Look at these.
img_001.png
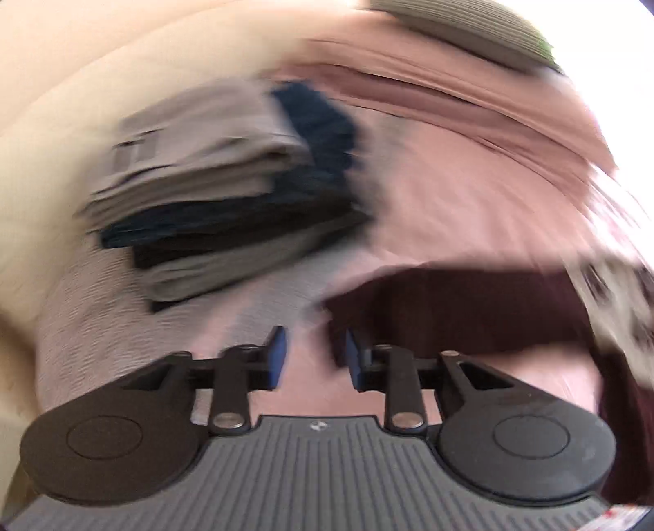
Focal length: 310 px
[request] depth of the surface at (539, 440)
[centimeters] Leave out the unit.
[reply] 4.4
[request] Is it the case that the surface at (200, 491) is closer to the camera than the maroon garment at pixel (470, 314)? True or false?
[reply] True
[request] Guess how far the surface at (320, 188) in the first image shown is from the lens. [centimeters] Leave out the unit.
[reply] 28.0
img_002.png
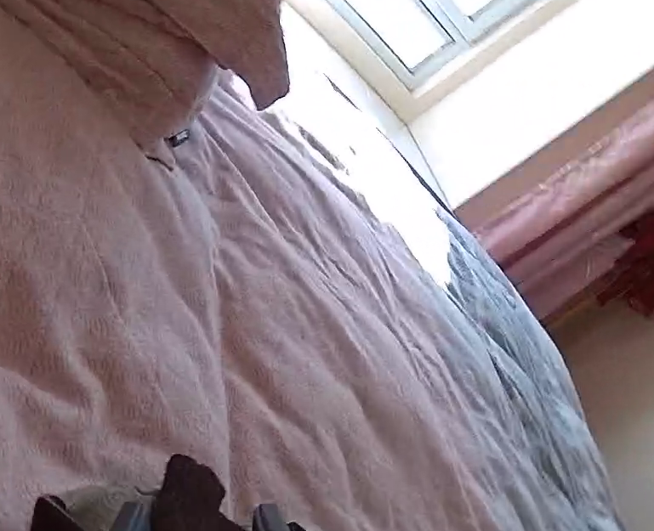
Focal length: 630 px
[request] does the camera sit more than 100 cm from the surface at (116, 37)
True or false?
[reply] False
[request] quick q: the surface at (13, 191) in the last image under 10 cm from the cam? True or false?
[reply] False
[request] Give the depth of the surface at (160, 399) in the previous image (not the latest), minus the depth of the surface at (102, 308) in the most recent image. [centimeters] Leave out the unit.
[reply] -24.5
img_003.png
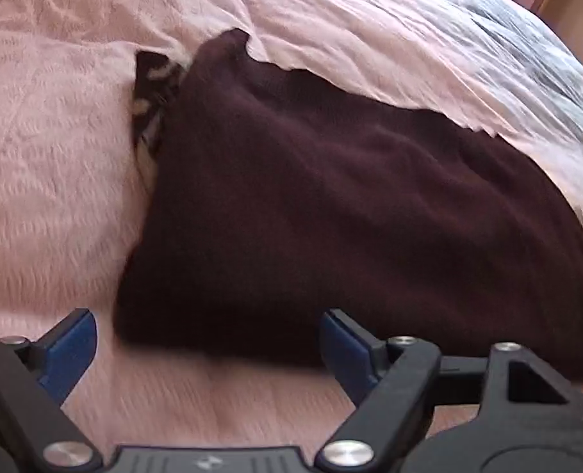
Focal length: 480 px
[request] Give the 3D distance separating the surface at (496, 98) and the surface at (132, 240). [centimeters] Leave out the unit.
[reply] 60.1
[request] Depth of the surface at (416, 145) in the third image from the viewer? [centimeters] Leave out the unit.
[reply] 37.5
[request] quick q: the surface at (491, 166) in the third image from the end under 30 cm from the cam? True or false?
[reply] False
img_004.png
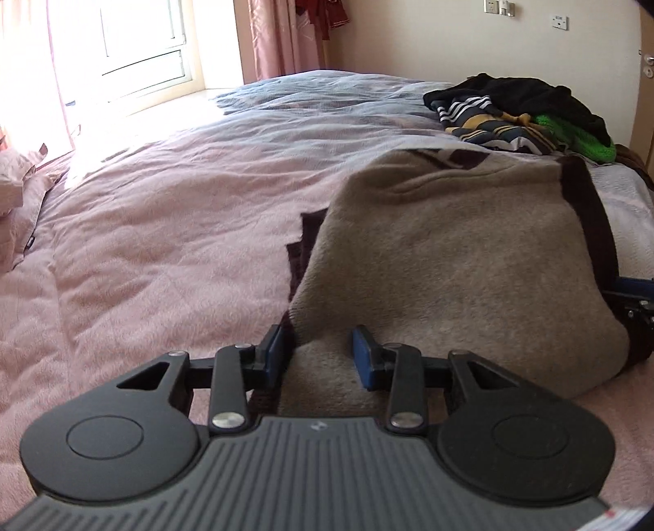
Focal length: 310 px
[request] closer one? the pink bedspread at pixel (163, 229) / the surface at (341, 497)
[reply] surface at (341, 497)
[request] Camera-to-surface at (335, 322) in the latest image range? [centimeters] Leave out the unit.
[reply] 15.0
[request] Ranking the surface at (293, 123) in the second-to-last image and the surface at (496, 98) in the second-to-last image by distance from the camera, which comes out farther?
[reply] surface at (496, 98) in the second-to-last image
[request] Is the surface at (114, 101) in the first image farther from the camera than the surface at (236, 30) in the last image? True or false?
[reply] False
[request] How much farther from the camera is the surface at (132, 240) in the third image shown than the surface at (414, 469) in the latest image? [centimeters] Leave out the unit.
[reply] 18.0
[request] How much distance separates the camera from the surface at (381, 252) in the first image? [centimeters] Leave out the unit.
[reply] 34.5
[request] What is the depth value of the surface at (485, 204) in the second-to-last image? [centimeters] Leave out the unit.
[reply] 34.5
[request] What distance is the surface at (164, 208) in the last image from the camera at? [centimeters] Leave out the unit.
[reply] 34.8
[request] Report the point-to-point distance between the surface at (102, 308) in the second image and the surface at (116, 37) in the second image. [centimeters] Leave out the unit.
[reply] 24.8
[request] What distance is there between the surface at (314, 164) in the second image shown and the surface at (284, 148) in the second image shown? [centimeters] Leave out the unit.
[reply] 7.3
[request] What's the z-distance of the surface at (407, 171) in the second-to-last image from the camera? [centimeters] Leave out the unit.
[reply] 34.1
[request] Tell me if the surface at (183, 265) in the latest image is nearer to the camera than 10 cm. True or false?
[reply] False
